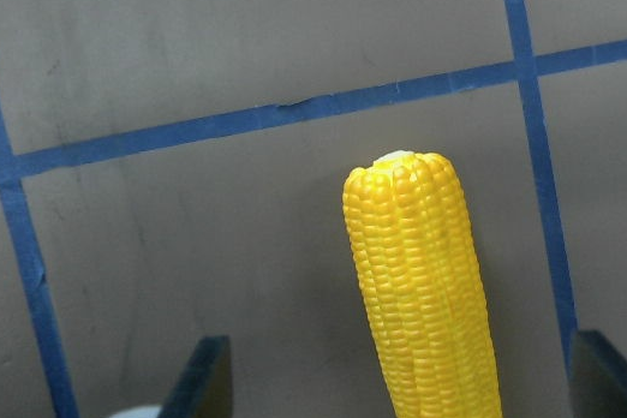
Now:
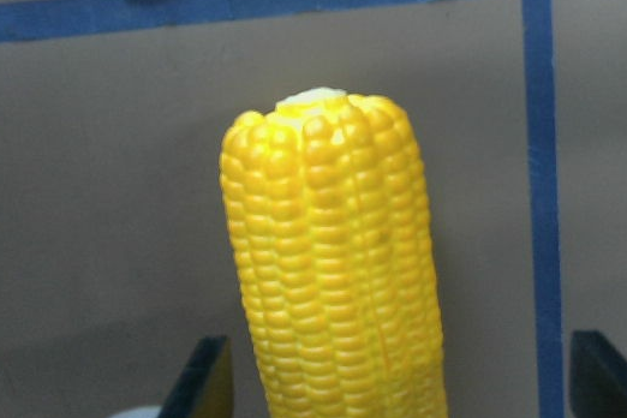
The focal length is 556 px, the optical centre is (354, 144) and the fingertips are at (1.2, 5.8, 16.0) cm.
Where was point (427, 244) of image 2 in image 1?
[470, 240]
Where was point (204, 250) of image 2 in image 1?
[329, 259]
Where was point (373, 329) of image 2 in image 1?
[442, 291]
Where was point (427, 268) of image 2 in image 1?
[471, 255]
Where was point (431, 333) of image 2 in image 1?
[478, 297]
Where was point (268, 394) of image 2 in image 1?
[378, 343]
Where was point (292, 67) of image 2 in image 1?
[377, 140]
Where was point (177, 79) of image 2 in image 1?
[308, 153]
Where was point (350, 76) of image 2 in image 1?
[413, 144]
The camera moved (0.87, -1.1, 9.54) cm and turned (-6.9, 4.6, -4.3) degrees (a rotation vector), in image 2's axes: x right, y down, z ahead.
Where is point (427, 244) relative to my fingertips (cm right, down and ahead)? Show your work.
Same point in image 1: (470, 240)
Lens distortion: small
With the camera's turn undone = (470, 240) rotated by (6.9, -4.6, 4.3) degrees = (418, 178)
Shift in y = 178 - 244 = -66 px
Pixels from centre = 178 - 144 = 34 px
Depth = (focal length * move down - pixels from centre * move ahead) / shift = (556 * (-1.1) - 34 * 9.54) / (-66) = (-611.6 - 324.36) / (-66) = -935.96 / (-66) = 14.2 cm
Right of the camera = (x - centre x) * depth / focal length = (427 - 354) * 14.2 / 556 = 1.9 cm
Down from the camera = (y - centre y) * depth / focal length = (244 - 144) * 14.2 / 556 = 2.6 cm
Offset = (right, down, depth) - fingertips = (1.9, 2.6, 14.2) - (1.2, 5.8, 16.0) = (0.7, -3.2, -1.8) cm
If I closed now, would that point be between the fingertips? no
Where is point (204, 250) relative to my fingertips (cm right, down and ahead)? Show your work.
Same point in image 1: (329, 259)
Lens distortion: small
With the camera's turn undone = (329, 259) rotated by (6.9, -4.6, 4.3) degrees = (279, 187)
Shift in x = 279 - 204 = 75 px
Pixels from centre = 279 - 354 = -75 px
Depth = (focal length * move right - pixels from centre * move ahead) / shift = (556 * 0.87 - (-75) * 9.54) / 75 = (483.72 - (-715.5)) / 75 = 1199.22 / 75 = 16.0 cm
Right of the camera = (x - centre x) * depth / focal length = (204 - 354) * 16.0 / 556 = -4.3 cm
Down from the camera = (y - centre y) * depth / focal length = (250 - 144) * 16.0 / 556 = 3.1 cm
Offset = (right, down, depth) - fingertips = (-4.3, 3.1, 16.0) - (1.2, 5.8, 16.0) = (-5.5, -2.7, 0.0) cm
If I closed now, would that point be between the fingertips? no
